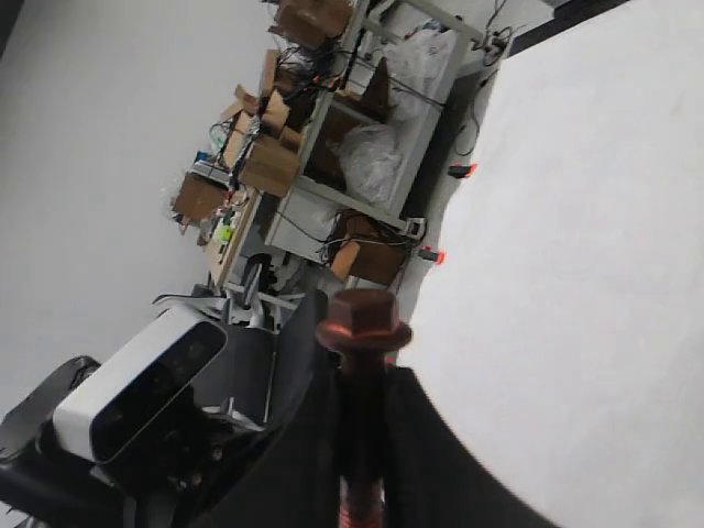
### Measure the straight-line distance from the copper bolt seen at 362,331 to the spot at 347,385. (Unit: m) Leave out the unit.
0.01

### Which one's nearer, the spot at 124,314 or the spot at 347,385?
spot at 347,385

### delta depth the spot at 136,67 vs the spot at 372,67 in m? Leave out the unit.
1.02

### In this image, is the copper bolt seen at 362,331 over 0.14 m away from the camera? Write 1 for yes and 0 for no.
0

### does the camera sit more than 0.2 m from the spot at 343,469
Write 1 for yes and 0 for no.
0

